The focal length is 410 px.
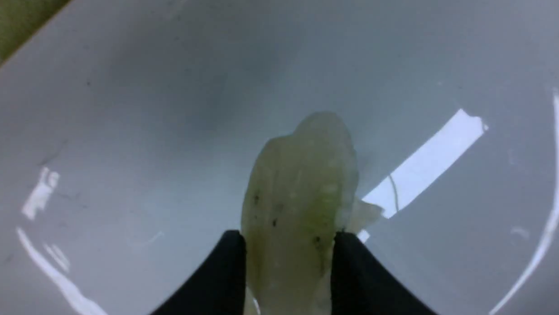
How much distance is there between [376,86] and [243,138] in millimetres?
55

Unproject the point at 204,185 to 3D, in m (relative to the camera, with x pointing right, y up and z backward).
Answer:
(-0.026, -0.010, -0.143)

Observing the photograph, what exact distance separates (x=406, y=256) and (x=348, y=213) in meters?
0.039

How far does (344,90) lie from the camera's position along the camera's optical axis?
0.151 m

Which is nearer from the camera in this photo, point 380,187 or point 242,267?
point 242,267

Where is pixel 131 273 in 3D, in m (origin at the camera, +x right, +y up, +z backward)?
(-0.052, -0.041, -0.144)

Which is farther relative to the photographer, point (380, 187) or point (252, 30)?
point (380, 187)

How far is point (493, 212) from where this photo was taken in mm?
189

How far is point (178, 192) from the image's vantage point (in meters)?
0.141

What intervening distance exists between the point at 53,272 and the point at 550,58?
207mm

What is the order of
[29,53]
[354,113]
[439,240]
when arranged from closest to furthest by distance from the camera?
[29,53], [354,113], [439,240]

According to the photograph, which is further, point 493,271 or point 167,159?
point 493,271

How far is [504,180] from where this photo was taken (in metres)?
0.186

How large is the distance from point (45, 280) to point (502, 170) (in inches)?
7.24

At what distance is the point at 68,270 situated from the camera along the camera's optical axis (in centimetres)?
13.2

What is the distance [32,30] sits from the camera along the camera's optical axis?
10.9cm

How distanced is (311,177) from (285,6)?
0.188 ft

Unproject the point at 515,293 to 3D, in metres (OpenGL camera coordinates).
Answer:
(0.120, -0.069, -0.208)

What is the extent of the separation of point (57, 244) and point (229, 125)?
66 millimetres

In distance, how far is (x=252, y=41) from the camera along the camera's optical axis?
0.135m

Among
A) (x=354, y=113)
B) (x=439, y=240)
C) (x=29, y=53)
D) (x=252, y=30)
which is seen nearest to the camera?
(x=29, y=53)

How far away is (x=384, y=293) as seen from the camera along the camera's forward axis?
0.270ft

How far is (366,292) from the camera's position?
83mm
